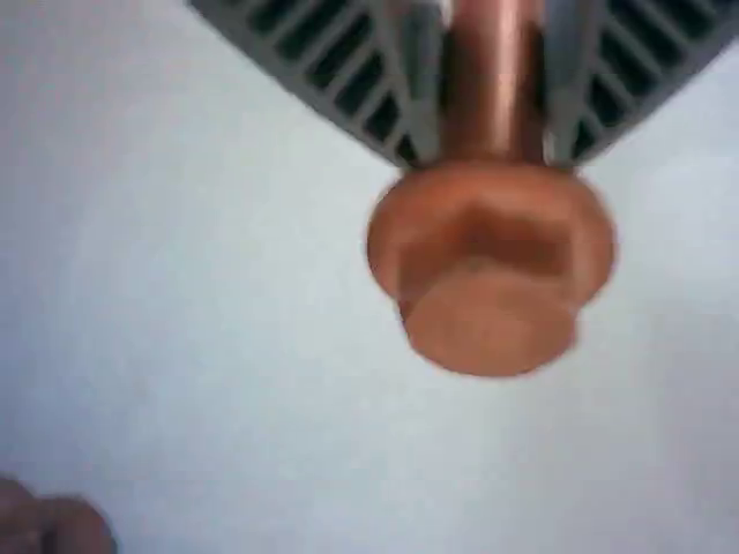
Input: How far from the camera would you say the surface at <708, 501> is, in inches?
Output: 7.5 in
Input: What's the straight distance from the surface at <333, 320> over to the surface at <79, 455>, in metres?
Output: 0.111 m
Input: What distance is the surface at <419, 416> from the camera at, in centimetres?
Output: 16.9 cm
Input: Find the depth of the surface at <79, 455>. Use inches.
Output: 7.3 in
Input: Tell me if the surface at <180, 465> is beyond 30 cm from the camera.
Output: no
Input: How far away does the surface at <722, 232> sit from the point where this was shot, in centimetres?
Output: 12.8 cm
